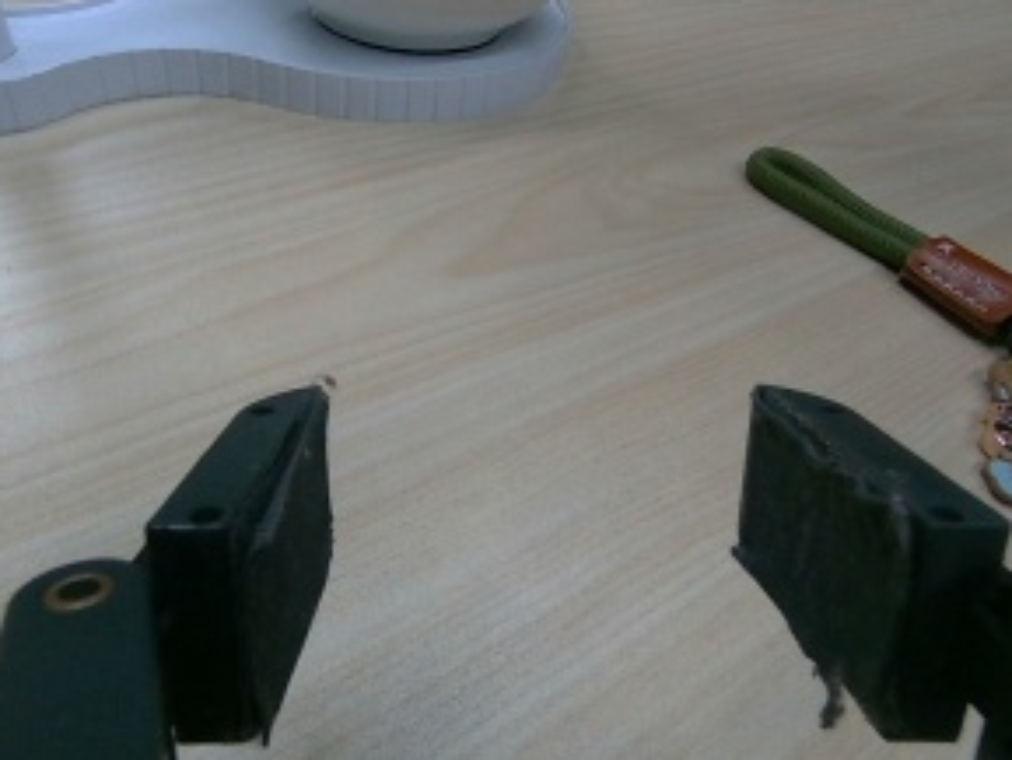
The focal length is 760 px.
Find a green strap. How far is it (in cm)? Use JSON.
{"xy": [782, 173], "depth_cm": 26.4}
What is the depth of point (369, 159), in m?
0.242
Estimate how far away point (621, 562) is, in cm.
14.9
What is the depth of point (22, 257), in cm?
18.8
